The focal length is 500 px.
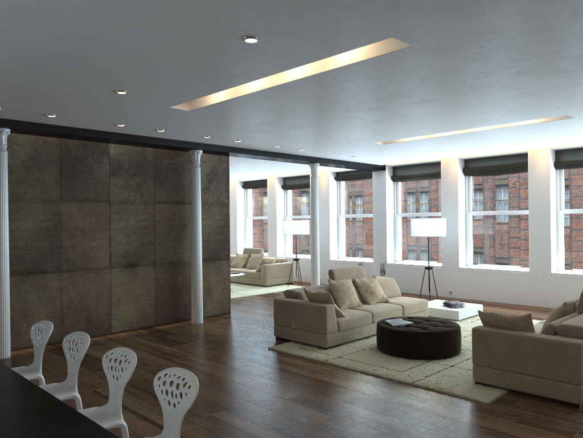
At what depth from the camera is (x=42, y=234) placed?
6.99m

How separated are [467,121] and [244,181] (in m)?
10.1

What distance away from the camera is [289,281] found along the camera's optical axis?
533 inches

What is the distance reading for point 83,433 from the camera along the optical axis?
2277mm

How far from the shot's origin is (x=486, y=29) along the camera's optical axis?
3505mm

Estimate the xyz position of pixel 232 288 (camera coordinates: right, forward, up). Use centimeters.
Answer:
(-149, 1279, -175)

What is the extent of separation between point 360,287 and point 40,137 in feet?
16.9

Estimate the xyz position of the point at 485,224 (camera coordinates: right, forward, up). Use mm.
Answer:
(4121, 10702, -127)

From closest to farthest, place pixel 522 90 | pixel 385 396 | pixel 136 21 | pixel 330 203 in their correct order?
pixel 136 21 < pixel 385 396 < pixel 522 90 < pixel 330 203

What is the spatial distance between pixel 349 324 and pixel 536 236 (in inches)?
194

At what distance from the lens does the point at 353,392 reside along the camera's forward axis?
4963 mm

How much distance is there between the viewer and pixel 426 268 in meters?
10.2

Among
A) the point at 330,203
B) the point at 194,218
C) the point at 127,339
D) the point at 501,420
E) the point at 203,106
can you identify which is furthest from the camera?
the point at 330,203

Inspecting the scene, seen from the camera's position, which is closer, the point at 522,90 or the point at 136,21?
the point at 136,21

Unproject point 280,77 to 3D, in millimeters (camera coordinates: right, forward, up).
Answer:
(-101, 4849, 1353)

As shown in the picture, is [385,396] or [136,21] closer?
[136,21]

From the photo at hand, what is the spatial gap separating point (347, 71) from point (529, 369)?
3228 millimetres

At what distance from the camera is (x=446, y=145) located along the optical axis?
8.93 metres

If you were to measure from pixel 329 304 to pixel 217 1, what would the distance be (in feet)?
14.5

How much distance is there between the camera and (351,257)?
1319 cm

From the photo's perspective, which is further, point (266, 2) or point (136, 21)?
point (136, 21)

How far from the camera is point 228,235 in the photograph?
926 centimetres

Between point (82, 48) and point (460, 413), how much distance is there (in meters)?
4.29
